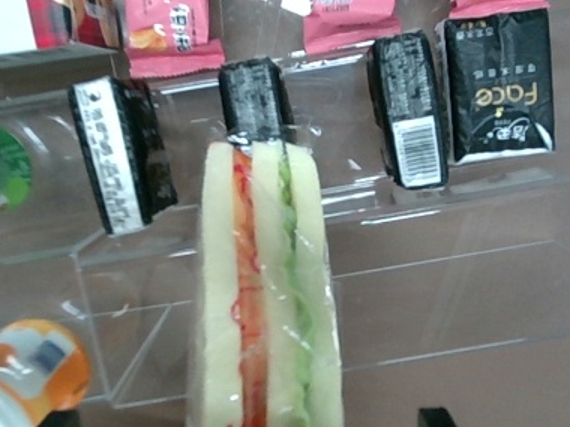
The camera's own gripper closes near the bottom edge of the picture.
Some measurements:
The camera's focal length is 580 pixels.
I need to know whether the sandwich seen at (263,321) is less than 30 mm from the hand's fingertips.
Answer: no
